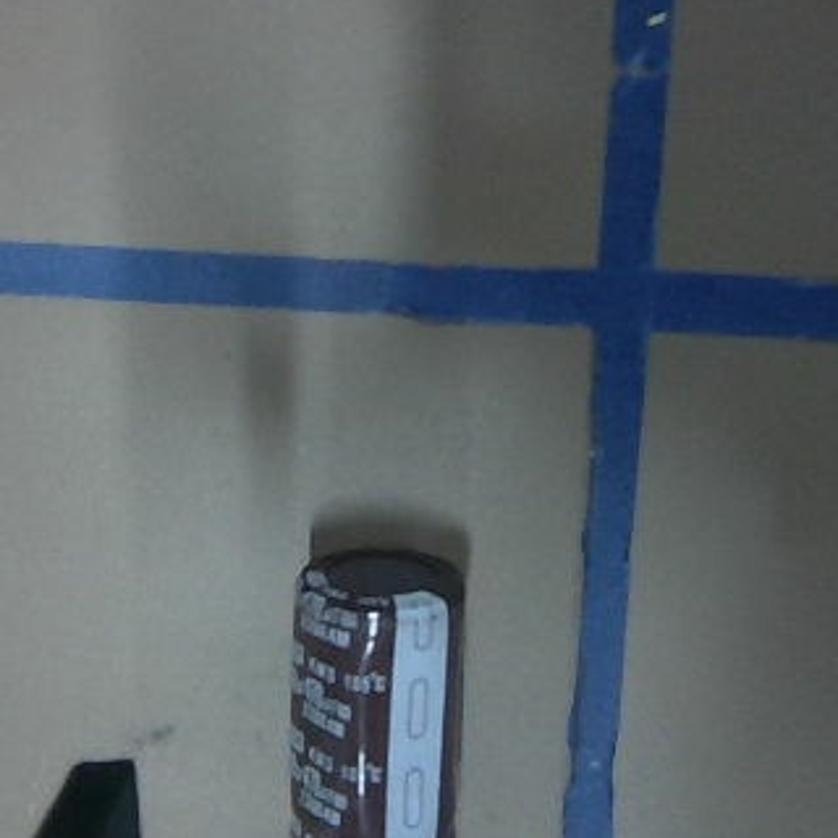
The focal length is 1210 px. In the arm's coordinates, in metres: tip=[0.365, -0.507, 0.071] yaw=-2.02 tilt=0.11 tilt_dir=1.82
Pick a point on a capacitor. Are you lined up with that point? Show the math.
Capacitor: at (378, 716)
Going straight down, the gripper lands at: (502, 594)
Error right in the image ≈ -0.020 m
Error up in the image ≈ -0.010 m
Image right, in the arm's axes = (cos(yaw), sin(yaw)) = (cos(-2.02), sin(-2.02)) = (-0.434, -0.901)
Image up, in the arm's axes = (-sin(yaw), cos(yaw)) = (0.901, -0.434)
Move = error right × image right + error up × image up = -0.020 × (-0.434, -0.901) + (-0.010) × (0.901, -0.434) = (0.000, 0.022) m
New position = tip + move = (0.365, -0.507) + (0.000, 0.022) = (0.365, -0.485) m
Length of the move = √(0.000² + 0.022²) = 0.022 m
Lined up (within 0.02 m)? 0.022 ≥ 0.02, so no
